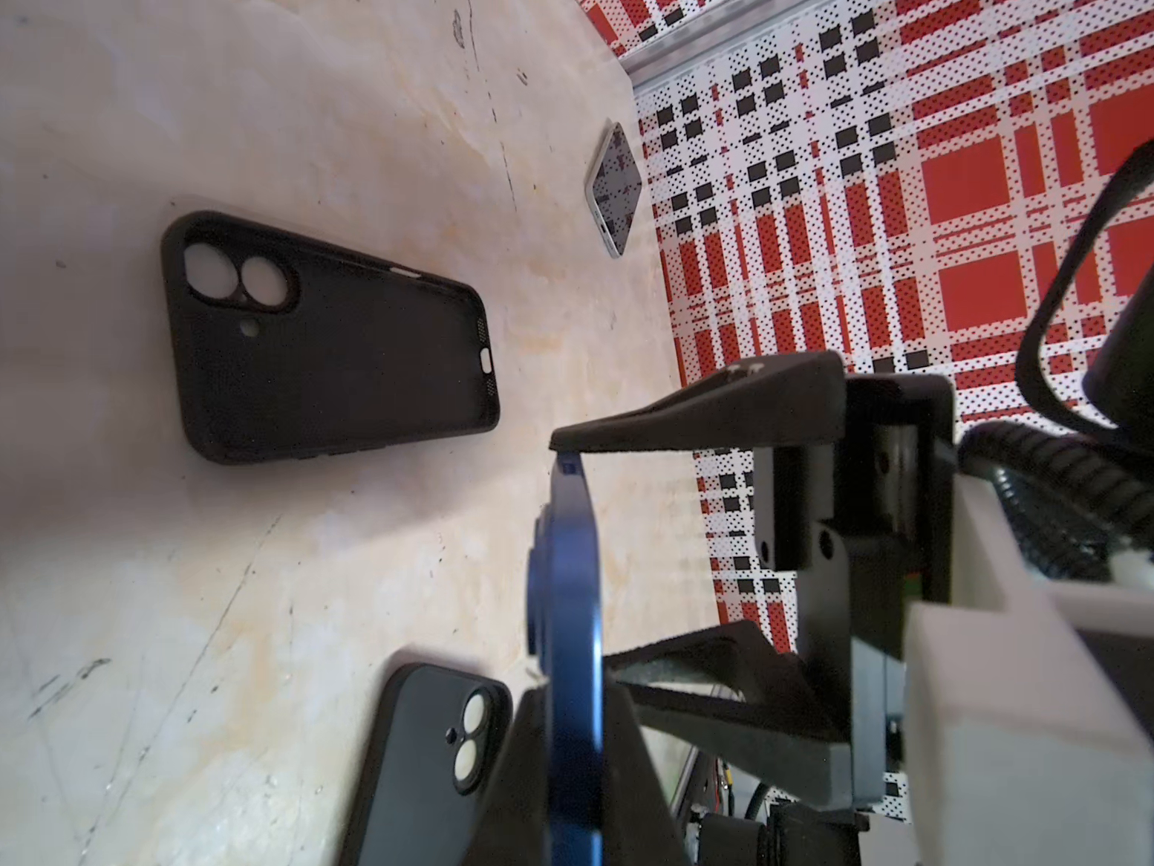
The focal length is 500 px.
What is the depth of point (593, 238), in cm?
45.4
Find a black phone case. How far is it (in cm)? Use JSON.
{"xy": [347, 370], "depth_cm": 20.1}
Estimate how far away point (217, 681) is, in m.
0.148
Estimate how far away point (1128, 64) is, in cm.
48.4
